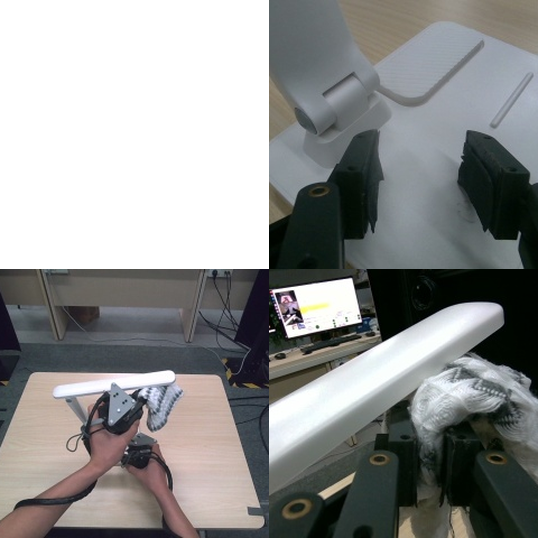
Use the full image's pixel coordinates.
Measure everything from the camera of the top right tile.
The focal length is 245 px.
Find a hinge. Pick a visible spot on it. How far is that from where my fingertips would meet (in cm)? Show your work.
Where the fingertips would meet: at (418, 148), depth ≈ 11.2 cm
Hinge: at (329, 106), depth ≈ 10.0 cm
Ahead = object depth - fingertip depth = 10.0 - 11.2 = -1.2 cm
Right of the fingertips ≈ -3.7 cm
Down from the fingertips ≈ -1.8 cm
Straight-line distance = sqrt(ahead^2 + right^2 + down^2) = sqrt((-1.2)^2 + (-3.7)^2 + (-1.8)^2) = 4.3 cm
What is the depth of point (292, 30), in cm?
8.6
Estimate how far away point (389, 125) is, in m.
0.129
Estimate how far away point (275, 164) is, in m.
0.115
